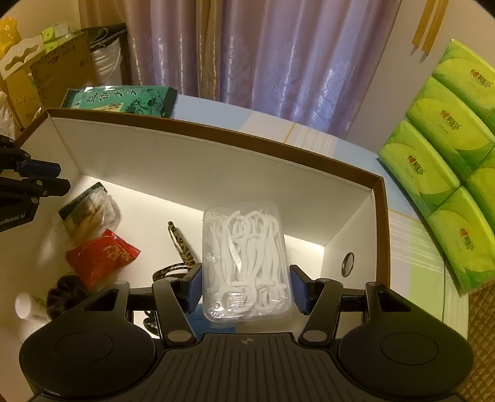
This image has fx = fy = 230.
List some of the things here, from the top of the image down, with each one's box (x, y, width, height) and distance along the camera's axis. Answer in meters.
1. purple curtain: [125, 0, 276, 137], 0.921 m
2. dark green package: [61, 86, 116, 32], 0.324 m
3. green tissue pack: [379, 120, 81, 97], 0.247 m
4. clear plastic snack packet: [63, 186, 58, 60], 0.211 m
5. red candy packet: [65, 229, 75, 61], 0.180 m
6. black scrunchie: [46, 275, 45, 45], 0.156 m

